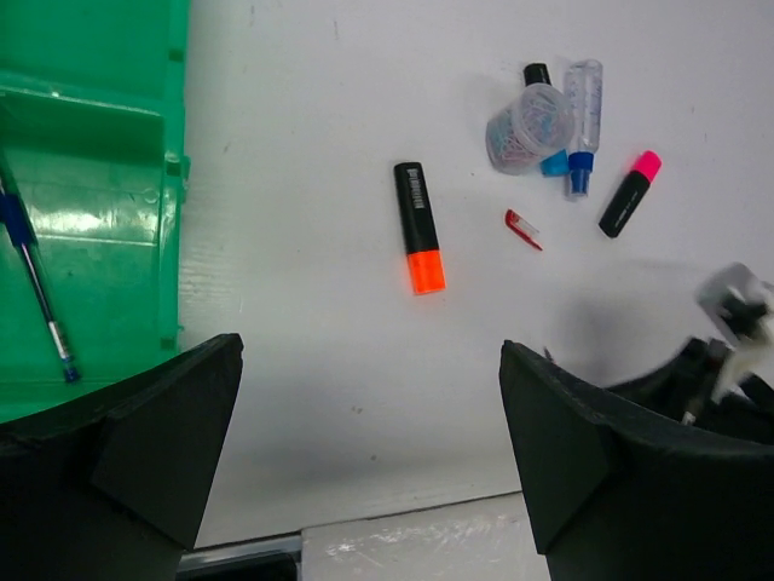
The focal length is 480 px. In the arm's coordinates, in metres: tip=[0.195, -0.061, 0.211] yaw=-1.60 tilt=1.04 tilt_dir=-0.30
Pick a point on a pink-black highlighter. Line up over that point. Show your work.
Pink-black highlighter: pixel (635, 184)
Going straight down, the gripper lands at: (257, 342)
Gap right in the picture ≈ 0.367 m
Gap up in the picture ≈ 0.163 m
Picture right, in the arm's axes = (cos(yaw), sin(yaw)) = (cos(-1.60), sin(-1.60)) = (-0.029, -1.000)
Picture up, in the arm's axes = (-sin(yaw), cos(yaw)) = (1.000, -0.029)
Move = gap right * picture right + gap up * picture up = 0.367 * (-0.029, -1.000) + 0.163 * (1.000, -0.029) = (0.152, -0.372) m
New position = tip + move = (0.195, -0.061) + (0.152, -0.372) = (0.347, -0.433) m
Length of the move = sqrt(0.152^2 + (-0.372)^2) = 0.402 m
Lined up already (within 0.02 m)? 0.402 >= 0.02, so no
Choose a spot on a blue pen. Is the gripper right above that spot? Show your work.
Blue pen: pixel (12, 208)
Going straight down, the gripper lands at: (257, 342)
Gap right in the picture ≈ -0.141 m
Gap up in the picture ≈ 0.074 m
Picture right, in the arm's axes = (cos(yaw), sin(yaw)) = (cos(-1.60), sin(-1.60)) = (-0.029, -1.000)
Picture up, in the arm's axes = (-sin(yaw), cos(yaw)) = (1.000, -0.029)
Move = gap right * picture right + gap up * picture up = -0.141 * (-0.029, -1.000) + 0.074 * (1.000, -0.029) = (0.078, 0.139) m
New position = tip + move = (0.195, -0.061) + (0.078, 0.139) = (0.273, 0.078) m
Length of the move = sqrt(0.078^2 + 0.139^2) = 0.159 m
Lined up (within 0.02 m)? 0.159 >= 0.02, so no
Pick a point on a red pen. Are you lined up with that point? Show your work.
Red pen: pixel (525, 230)
Going straight down, the gripper lands at: (257, 342)
Gap right in the picture ≈ 0.235 m
Gap up in the picture ≈ 0.103 m
Picture right, in the arm's axes = (cos(yaw), sin(yaw)) = (cos(-1.60), sin(-1.60)) = (-0.029, -1.000)
Picture up, in the arm's axes = (-sin(yaw), cos(yaw)) = (1.000, -0.029)
Move = gap right * picture right + gap up * picture up = 0.235 * (-0.029, -1.000) + 0.103 * (1.000, -0.029) = (0.096, -0.238) m
New position = tip + move = (0.195, -0.061) + (0.096, -0.238) = (0.291, -0.299) m
Length of the move = sqrt(0.096^2 + (-0.238)^2) = 0.257 m
Lined up (within 0.02 m)? 0.257 >= 0.02, so no
